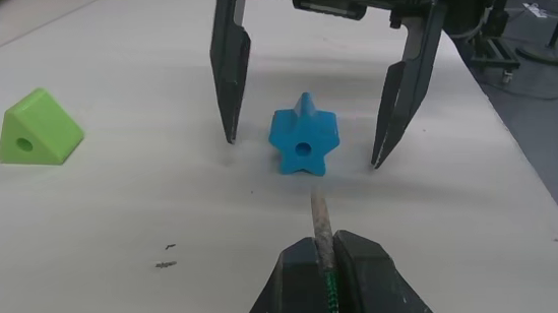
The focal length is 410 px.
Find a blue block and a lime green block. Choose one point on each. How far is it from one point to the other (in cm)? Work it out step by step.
Blue block: at (303, 148), depth ≈ 19.2 cm
Lime green block: at (36, 127), depth ≈ 19.0 cm
Difference across the image ≈ 12.7 cm
Depth difference = 19.2 - 19.0 = 0.2 cm
Distance = sqrt(difference across the image^2 + depth difference^2) = sqrt(12.7^2 + 0.2^2) = 12.7 cm
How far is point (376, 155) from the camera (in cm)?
19.3
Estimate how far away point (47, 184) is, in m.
0.189
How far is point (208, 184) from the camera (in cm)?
18.9
